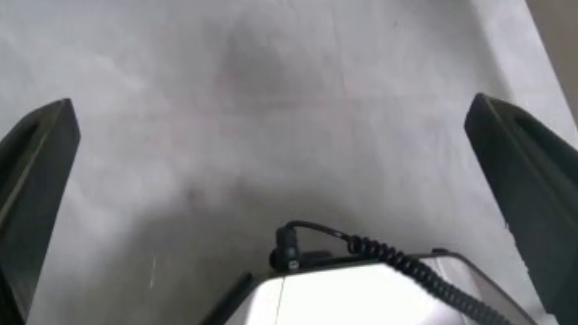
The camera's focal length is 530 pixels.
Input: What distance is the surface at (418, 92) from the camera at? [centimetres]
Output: 91.5 centimetres
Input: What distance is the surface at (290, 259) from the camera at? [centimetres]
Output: 58.1 centimetres
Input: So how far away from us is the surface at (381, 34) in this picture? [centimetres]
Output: 91.3 centimetres
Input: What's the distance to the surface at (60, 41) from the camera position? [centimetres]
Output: 75.2 centimetres
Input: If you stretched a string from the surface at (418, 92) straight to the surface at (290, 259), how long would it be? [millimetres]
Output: 456 millimetres
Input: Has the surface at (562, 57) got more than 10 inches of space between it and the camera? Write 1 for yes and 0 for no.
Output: 1
